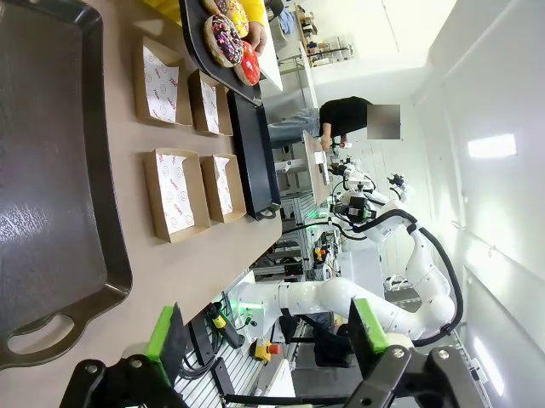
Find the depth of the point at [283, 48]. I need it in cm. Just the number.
385.2
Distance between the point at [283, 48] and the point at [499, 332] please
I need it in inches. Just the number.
169.4
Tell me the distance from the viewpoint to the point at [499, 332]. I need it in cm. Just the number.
222.1
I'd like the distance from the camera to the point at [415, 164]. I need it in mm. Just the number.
4333
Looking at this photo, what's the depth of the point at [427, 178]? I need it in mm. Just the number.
4268
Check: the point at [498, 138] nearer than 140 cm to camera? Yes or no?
no
